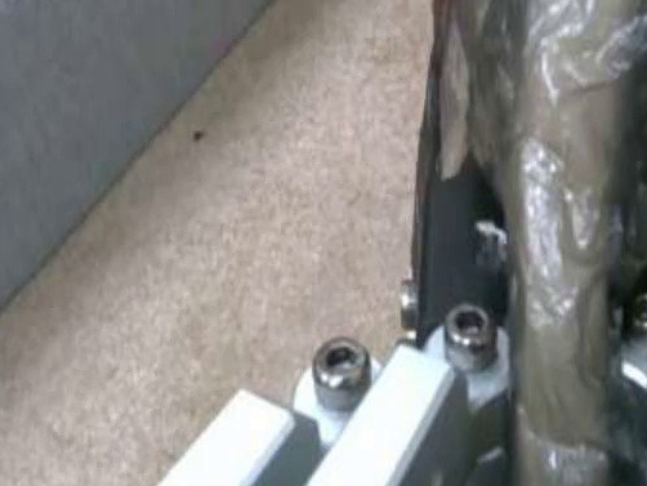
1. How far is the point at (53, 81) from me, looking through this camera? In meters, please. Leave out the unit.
0.515
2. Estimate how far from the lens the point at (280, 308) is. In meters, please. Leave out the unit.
0.529
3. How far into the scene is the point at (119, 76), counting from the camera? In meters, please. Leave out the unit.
0.568
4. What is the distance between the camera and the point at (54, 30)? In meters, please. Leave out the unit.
0.498
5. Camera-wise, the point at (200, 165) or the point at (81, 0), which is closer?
point at (81, 0)
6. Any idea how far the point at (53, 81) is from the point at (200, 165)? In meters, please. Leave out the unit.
0.141
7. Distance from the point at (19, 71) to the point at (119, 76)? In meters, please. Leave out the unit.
0.092
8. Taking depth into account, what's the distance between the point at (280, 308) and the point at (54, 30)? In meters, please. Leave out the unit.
0.230
